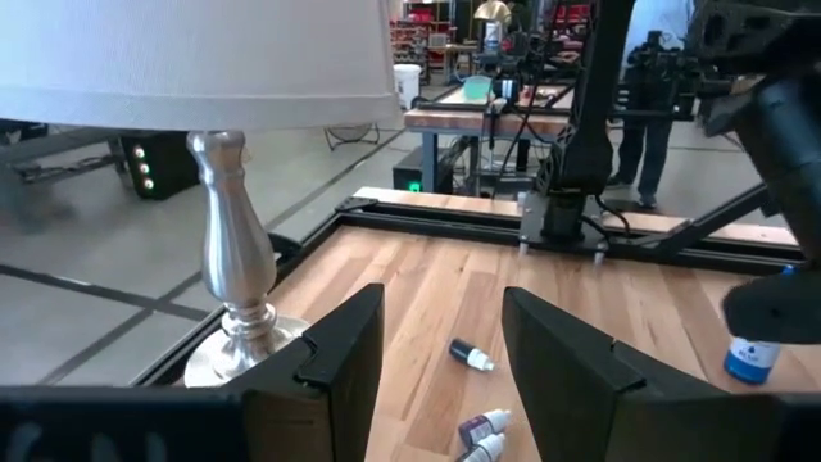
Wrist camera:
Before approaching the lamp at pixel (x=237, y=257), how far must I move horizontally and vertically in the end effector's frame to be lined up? 15.0 cm to the left, 7.4 cm down.
